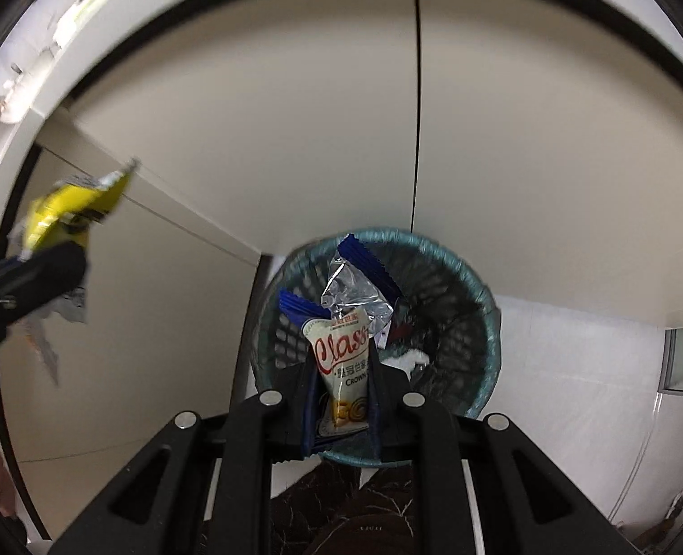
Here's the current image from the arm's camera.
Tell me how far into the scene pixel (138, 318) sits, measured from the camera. 41.0 cm
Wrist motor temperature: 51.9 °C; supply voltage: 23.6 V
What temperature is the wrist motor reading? The wrist motor is reading 51.9 °C.
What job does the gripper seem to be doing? It seems to be throwing an empty wrapper away.
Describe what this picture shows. A black gripper holds a crumpled snack packet above a lined teal basket, with pale cabinet-like panels behind it and a blurry yellow and silver wrapper off to the left.
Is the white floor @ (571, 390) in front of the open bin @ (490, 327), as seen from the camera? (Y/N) N
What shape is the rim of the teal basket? The rim of the basket is round.
